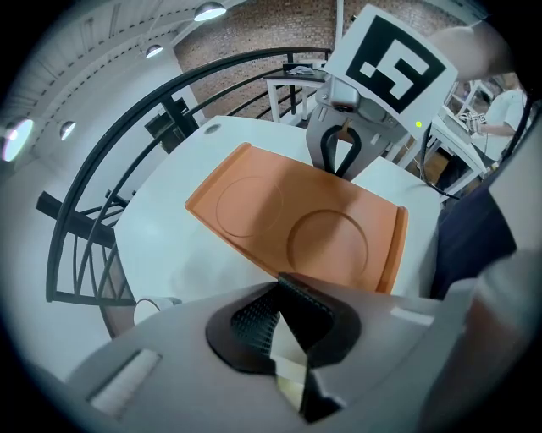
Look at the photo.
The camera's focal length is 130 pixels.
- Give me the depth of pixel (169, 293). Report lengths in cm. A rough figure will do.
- around 17 centimeters
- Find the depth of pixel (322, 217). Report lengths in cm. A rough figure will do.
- around 13 centimeters
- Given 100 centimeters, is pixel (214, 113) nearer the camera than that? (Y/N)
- N
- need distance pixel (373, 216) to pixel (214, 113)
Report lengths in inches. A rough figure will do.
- around 167 inches
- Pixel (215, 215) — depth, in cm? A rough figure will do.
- around 14 centimeters
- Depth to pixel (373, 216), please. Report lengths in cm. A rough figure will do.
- around 12 centimeters
